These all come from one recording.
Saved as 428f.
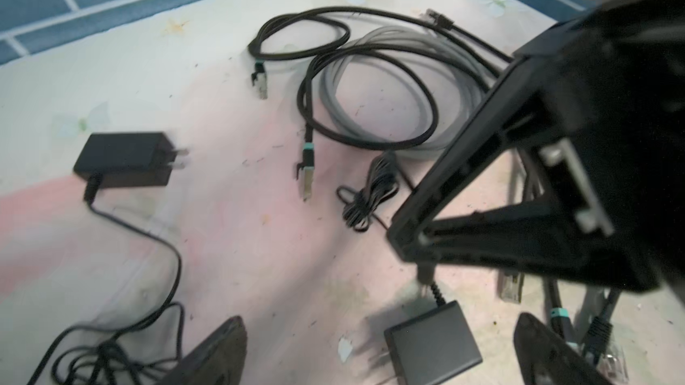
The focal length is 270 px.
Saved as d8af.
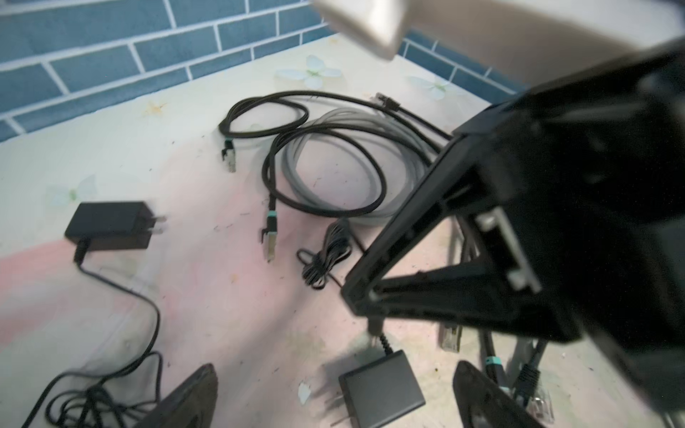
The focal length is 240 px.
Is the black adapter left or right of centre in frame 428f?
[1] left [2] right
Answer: 1
